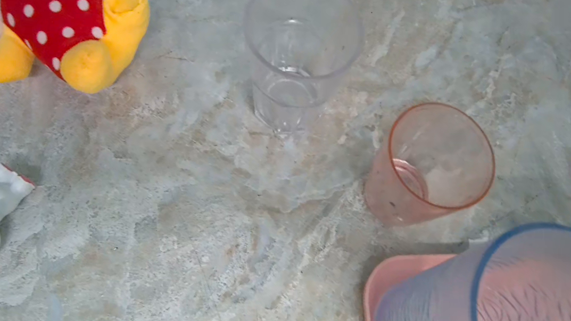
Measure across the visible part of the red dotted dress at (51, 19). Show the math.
Physical size ≈ 7.9 cm
Opposite edges: (0, 8), (104, 32)
Apparent size = √((104 - 0)² + (32 - 8)²) = 107 px
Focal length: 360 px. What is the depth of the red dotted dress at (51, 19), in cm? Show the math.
Distance from the camera = focal length × physical size / apparent size = 360 × 7.9 / 107 = 26.6 cm
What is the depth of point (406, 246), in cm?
30.2
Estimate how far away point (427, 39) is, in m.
0.370
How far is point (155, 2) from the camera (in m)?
0.355
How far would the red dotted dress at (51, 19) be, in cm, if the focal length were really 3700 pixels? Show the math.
Distance from the camera = focal length × physical size / apparent size = 3700 × 7.9 / 107 = 273.2 cm
